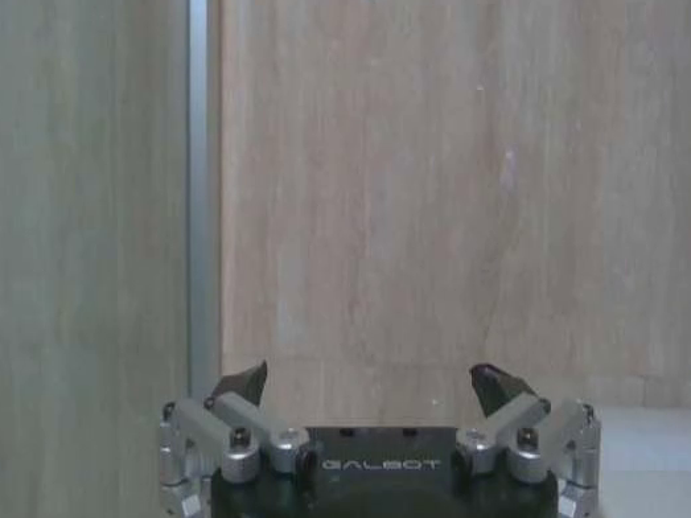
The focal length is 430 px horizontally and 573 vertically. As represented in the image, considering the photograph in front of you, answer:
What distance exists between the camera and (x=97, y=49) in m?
0.541

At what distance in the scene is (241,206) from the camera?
21.26 inches

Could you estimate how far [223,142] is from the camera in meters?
0.542

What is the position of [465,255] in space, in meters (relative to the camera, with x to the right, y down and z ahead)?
(0.148, -0.003, 0.528)

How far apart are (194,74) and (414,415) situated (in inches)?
15.97

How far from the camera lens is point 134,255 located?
0.535 m

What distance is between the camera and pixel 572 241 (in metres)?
0.524

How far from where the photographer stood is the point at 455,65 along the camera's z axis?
52.6 centimetres

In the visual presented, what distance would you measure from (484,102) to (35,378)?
2.061 feet

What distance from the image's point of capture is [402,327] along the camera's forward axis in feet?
1.737

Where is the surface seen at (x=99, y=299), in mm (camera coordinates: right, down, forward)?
(-308, 38, 544)

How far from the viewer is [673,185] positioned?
514mm

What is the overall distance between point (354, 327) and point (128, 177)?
310mm

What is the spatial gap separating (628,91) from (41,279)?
759mm

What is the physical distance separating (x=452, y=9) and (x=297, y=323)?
35.0 centimetres

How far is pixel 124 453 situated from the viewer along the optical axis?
547 mm

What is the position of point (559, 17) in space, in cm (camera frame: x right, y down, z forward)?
(26.5, -22.4, 51.8)

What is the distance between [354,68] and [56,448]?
52.5 centimetres
